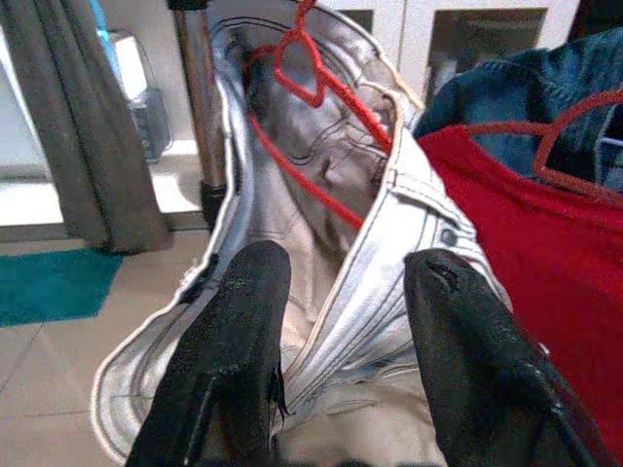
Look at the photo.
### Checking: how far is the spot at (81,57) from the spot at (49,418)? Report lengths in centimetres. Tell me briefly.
My estimate is 85.2 cm.

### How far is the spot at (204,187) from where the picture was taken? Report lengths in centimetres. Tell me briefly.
Close to 27.8 cm.

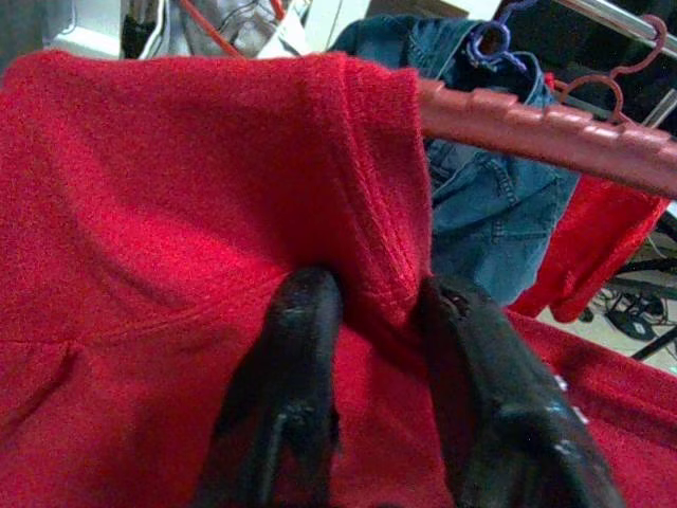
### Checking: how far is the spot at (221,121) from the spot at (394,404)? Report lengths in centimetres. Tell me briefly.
My estimate is 6.8 cm.

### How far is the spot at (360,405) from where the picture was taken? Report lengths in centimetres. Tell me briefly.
Close to 9.2 cm.

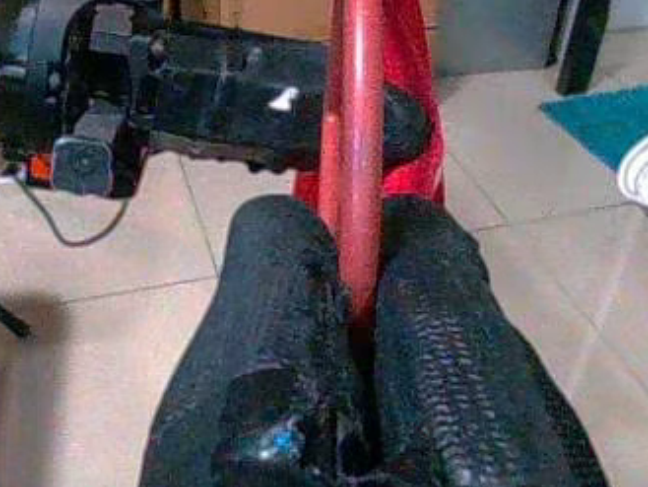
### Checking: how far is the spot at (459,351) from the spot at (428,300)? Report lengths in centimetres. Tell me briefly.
My estimate is 0.7 cm.

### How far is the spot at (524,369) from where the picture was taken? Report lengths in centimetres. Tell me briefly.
Close to 6.9 cm.

